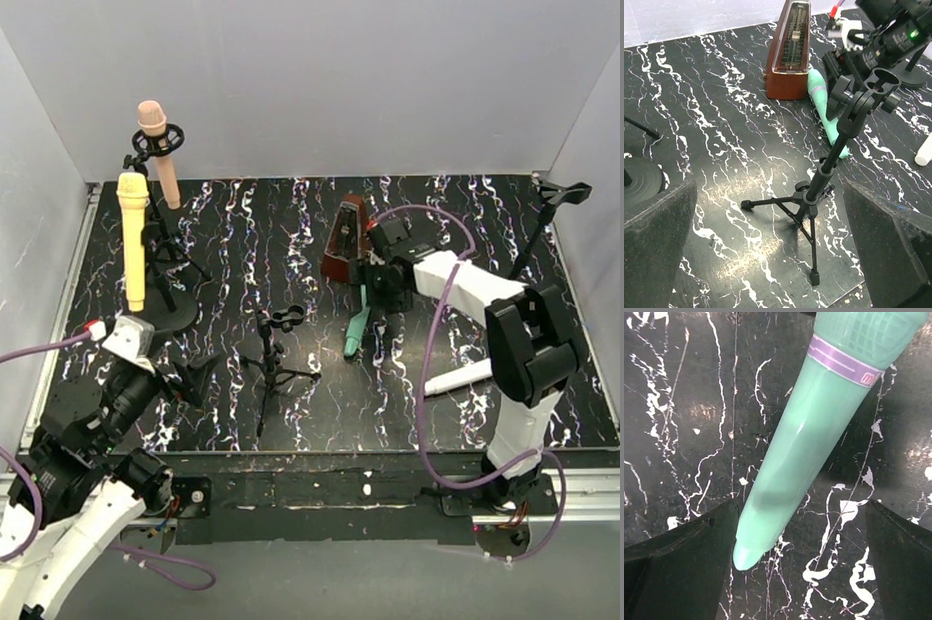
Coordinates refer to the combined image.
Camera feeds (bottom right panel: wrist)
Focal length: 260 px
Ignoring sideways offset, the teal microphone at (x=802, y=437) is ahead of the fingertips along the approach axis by 0.017 m.
